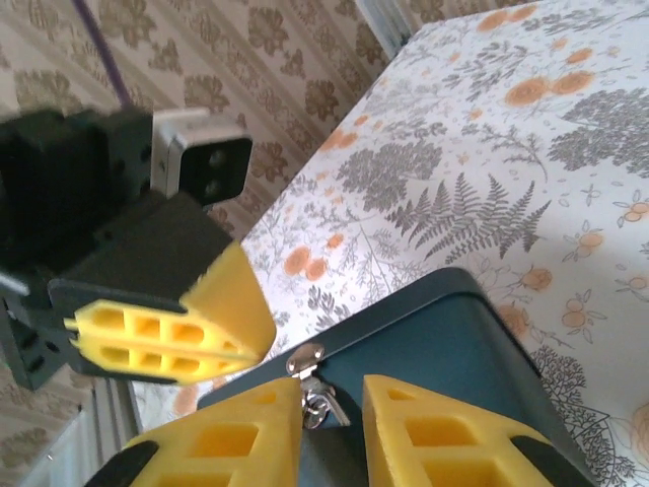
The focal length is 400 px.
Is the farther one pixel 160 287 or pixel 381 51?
pixel 381 51

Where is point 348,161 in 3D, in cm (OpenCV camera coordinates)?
(2.8, -10.9, 53.4)

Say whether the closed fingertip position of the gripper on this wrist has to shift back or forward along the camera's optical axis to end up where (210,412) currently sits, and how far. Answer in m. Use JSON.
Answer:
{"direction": "back", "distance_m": 0.020}

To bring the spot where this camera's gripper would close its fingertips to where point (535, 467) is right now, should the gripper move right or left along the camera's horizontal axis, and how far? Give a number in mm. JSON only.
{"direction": "right", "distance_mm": 28}

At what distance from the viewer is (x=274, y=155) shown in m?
0.661

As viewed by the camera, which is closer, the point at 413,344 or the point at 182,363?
the point at 182,363

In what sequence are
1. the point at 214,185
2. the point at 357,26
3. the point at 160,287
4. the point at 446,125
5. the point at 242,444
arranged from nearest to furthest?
the point at 242,444 < the point at 160,287 < the point at 214,185 < the point at 446,125 < the point at 357,26

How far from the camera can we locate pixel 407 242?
38.1 centimetres

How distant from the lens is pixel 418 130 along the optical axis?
47.8 cm

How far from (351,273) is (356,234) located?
0.051 metres

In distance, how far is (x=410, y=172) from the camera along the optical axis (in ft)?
1.445

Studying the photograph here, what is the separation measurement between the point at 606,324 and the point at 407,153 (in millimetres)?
283

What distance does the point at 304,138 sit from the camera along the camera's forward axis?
0.680 meters

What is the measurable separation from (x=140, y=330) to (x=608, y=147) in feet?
1.147

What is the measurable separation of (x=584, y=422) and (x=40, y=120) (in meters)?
0.288

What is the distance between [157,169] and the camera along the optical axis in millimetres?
183

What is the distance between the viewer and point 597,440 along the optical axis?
0.690 feet

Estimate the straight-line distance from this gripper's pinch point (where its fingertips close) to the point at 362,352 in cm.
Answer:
8.4

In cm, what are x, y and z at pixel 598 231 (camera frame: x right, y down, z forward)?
(19.0, -0.8, 27.4)

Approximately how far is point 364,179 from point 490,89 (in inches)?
6.75

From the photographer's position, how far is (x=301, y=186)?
1.883ft

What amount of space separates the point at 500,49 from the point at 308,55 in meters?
0.303

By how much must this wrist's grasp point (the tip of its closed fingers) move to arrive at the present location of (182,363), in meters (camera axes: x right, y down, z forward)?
(-0.054, 0.008, 0.049)

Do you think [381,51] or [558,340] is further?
[381,51]

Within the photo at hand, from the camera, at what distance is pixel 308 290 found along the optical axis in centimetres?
42.9

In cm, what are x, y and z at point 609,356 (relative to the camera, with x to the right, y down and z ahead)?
(16.5, 6.6, 22.9)

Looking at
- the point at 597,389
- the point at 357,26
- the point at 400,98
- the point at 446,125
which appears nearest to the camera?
the point at 597,389
